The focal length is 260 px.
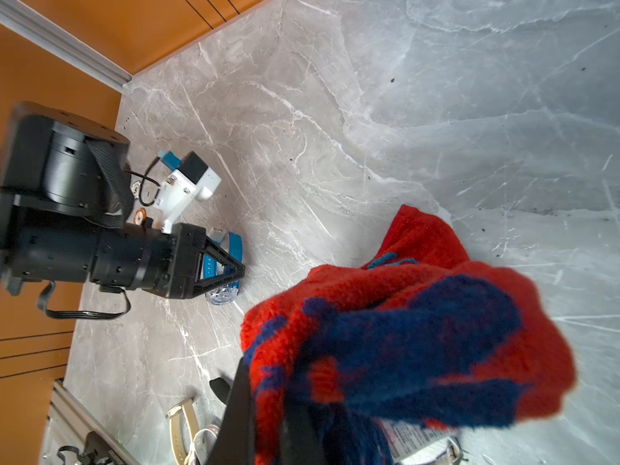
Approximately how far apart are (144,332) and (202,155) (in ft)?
1.001

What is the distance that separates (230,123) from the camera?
1.340ft

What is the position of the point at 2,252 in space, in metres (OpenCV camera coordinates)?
(-0.206, 0.013, 0.151)

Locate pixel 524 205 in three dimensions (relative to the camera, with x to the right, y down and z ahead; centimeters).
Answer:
(17.0, -2.1, 23.0)

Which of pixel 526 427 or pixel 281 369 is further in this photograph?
pixel 526 427

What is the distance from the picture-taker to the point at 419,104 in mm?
280

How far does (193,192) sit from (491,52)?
316mm

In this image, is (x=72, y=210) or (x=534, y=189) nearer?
(x=72, y=210)

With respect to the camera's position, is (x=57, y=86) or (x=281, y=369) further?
(x=57, y=86)

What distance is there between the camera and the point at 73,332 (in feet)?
1.805

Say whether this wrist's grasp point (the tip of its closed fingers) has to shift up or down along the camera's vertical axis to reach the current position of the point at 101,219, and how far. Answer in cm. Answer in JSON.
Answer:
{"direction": "up", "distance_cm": 5.9}

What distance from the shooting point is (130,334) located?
1.463ft

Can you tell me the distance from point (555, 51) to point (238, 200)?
34.9 cm

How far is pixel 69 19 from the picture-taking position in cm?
49.0

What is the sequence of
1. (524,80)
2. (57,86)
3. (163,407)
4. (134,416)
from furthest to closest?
1. (57,86)
2. (134,416)
3. (163,407)
4. (524,80)

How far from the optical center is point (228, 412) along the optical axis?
0.061 meters

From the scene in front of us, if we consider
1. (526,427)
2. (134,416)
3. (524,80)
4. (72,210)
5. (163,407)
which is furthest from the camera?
(134,416)

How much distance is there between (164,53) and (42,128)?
562 mm

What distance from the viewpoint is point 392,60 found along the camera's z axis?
0.300 metres

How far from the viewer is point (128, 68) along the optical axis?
0.625 metres

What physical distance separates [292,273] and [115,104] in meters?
0.703

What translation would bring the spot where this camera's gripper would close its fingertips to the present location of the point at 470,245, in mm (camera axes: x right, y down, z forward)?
(146, -39, 146)

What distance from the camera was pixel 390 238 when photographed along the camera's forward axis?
26.4cm

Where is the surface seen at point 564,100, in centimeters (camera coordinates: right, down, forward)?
(19.9, -9.7, 23.0)

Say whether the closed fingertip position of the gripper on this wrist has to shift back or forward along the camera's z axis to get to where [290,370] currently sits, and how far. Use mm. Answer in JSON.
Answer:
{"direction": "back", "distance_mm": 25}

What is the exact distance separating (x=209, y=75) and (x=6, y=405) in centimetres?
76.9

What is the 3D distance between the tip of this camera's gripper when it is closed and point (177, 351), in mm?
369
